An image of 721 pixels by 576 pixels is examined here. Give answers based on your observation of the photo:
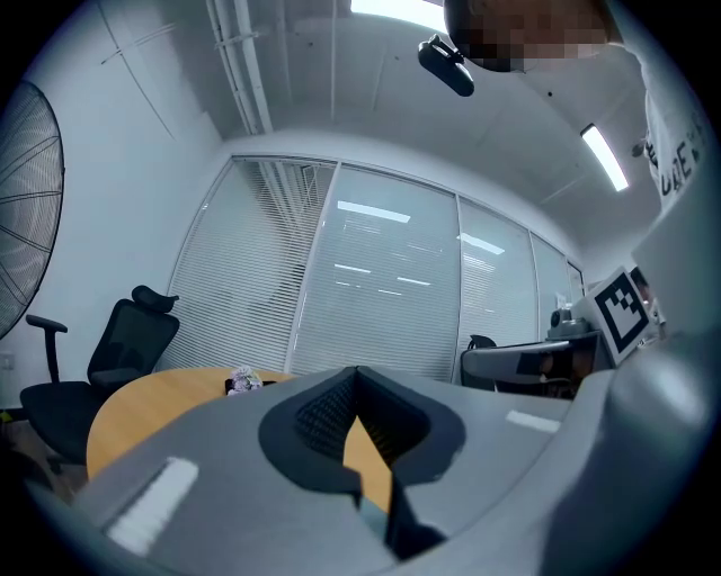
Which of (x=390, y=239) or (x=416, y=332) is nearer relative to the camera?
(x=416, y=332)

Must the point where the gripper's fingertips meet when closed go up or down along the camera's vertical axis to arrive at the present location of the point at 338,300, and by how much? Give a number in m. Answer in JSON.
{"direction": "down", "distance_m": 0.060}

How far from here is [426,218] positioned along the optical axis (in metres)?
1.29

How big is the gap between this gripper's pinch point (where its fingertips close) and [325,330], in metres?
0.95

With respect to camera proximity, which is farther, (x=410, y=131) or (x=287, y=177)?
(x=410, y=131)

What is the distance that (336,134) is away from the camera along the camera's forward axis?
142.0 cm

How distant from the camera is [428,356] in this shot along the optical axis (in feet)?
3.38

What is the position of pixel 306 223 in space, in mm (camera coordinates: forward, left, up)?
(1163, 343, 433)

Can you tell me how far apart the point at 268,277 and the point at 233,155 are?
4.636 feet

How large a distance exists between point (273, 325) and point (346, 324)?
0.46 meters

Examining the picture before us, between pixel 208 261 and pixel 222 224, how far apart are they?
31.7cm

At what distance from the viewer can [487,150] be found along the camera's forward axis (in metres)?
1.65

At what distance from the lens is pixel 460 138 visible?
1612 millimetres

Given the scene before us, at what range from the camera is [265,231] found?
3.672 feet

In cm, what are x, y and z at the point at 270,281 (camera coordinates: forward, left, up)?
(103.7, 54.3, 0.8)

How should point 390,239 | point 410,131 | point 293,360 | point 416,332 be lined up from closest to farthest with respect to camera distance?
point 293,360 < point 416,332 < point 390,239 < point 410,131

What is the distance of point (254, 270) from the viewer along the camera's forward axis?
1.04 metres

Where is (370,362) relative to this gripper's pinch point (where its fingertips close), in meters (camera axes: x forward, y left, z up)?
(0.879, -0.088, -0.443)

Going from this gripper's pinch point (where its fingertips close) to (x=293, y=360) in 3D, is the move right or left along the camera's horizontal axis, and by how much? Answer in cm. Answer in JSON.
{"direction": "left", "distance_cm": 37.9}

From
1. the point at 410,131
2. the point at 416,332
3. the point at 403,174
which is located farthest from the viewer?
the point at 410,131

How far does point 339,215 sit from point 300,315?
2.514ft

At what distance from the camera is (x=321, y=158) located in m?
1.29

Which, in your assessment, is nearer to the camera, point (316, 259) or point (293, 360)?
point (293, 360)

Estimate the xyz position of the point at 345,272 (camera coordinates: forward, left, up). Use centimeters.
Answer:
(110.9, 6.1, 6.8)

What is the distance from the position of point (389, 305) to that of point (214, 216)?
1.55 metres

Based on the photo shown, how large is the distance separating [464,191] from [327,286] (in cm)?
165.0

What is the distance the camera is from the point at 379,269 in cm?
114.0
